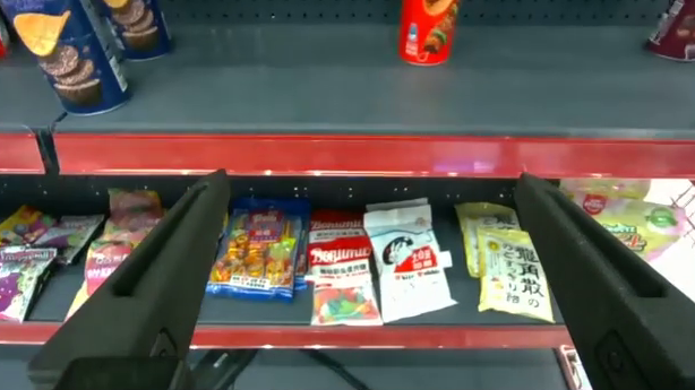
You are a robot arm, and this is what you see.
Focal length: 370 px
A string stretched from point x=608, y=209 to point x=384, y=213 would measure thirty-nine centimetres.
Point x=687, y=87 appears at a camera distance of forty-three centimetres.
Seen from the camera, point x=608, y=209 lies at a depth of sixty-two centimetres.
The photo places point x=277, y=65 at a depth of forty-seven centimetres.
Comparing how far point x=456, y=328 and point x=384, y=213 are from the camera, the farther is point x=384, y=213.
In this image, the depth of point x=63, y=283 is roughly seventy-two centimetres.
